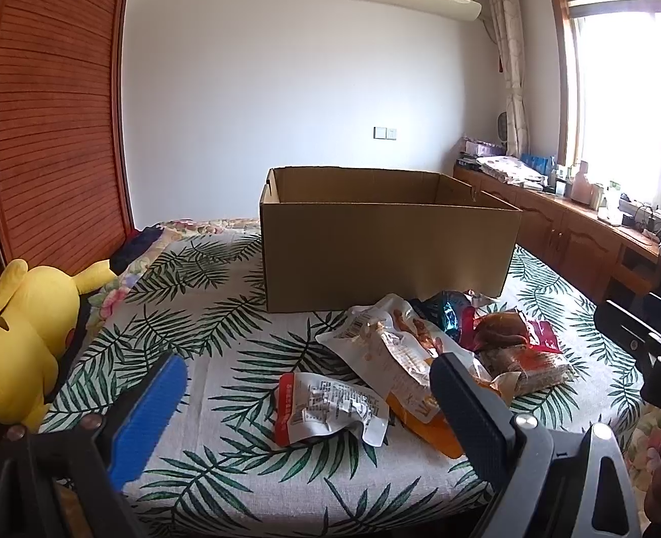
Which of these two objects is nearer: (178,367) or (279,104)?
(178,367)

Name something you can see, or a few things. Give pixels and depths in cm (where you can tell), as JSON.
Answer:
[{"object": "wooden wardrobe", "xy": [34, 109]}, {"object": "open cardboard box", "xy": [388, 246], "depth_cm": 30.8}, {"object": "yellow plush toy", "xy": [19, 337]}]

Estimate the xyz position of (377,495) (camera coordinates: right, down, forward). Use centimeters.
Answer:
(3.1, 13.8, 15.2)

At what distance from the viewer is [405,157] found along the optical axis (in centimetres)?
212.9

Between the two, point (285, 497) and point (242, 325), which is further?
point (242, 325)

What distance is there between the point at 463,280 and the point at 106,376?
0.391 metres

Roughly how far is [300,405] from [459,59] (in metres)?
2.534

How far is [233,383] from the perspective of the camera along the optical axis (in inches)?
9.23

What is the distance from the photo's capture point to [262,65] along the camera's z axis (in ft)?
5.569

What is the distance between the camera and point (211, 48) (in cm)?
157.5

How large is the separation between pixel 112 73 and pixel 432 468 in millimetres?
1416

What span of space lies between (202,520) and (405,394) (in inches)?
6.55

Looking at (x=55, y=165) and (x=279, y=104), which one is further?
(x=279, y=104)

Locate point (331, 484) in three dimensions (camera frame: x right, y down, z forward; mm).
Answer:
(3, 133, 159)

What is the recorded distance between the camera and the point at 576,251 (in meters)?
1.115

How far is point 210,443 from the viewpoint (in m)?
0.180

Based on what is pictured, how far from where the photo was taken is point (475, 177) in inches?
75.86

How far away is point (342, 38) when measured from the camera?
168.4 centimetres
